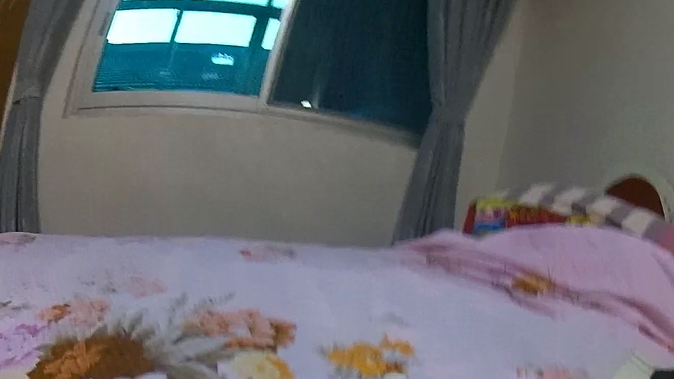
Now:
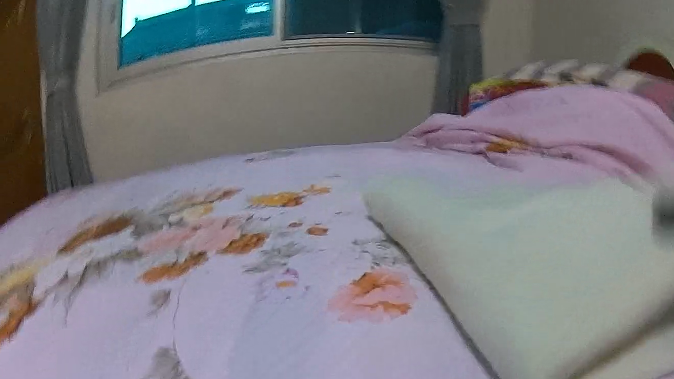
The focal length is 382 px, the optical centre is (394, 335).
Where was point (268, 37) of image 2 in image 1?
[253, 98]
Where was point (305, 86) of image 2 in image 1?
[281, 161]
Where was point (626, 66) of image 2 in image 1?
[614, 190]
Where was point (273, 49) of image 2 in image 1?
[256, 113]
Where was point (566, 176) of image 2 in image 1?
[603, 332]
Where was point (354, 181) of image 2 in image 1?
[430, 337]
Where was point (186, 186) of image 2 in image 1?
[194, 291]
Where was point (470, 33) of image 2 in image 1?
[456, 131]
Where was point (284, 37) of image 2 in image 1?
[269, 101]
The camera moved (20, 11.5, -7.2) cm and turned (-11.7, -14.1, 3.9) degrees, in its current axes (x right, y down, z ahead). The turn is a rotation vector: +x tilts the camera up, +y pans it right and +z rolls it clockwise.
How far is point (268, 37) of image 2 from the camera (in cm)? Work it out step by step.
Same point in image 1: (253, 98)
Lens distortion: too large to triangulate
Depth ≈ 118.4 cm
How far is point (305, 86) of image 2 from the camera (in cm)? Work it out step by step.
Same point in image 1: (281, 161)
Lens distortion: too large to triangulate
Depth ≈ 133.2 cm
